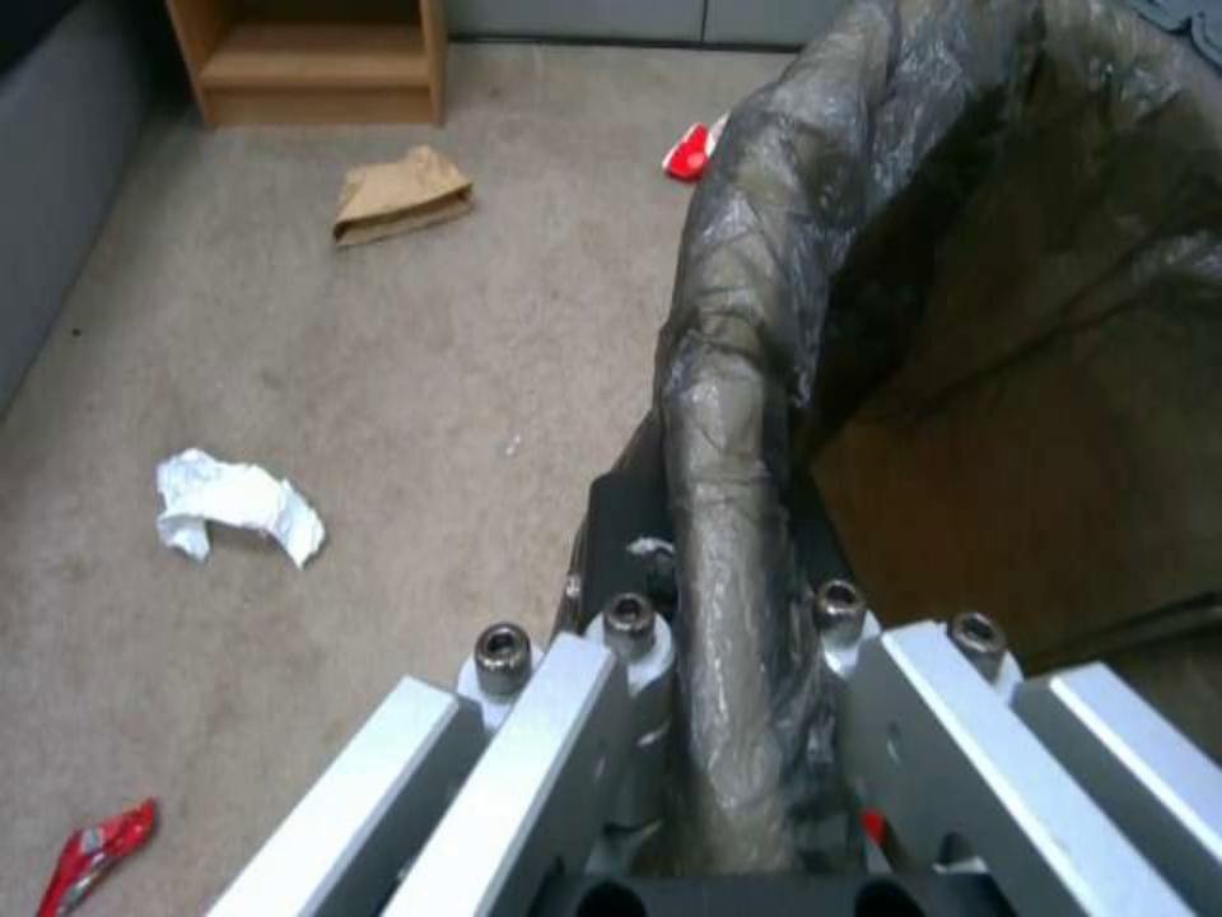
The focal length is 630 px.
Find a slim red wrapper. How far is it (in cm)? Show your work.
Pixel: (98, 846)
Edges: (73, 833), (107, 870)
Span in the image = sqrt((107 - 73)^2 + (870 - 833)^2) = 50 px
Real span ≈ 3.6 cm
Depth = focal length * real span / span in the image = 630 * 3.6 / 50 = 45.4 cm
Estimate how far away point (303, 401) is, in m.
0.705
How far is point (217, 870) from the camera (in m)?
0.448
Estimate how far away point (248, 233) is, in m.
0.879
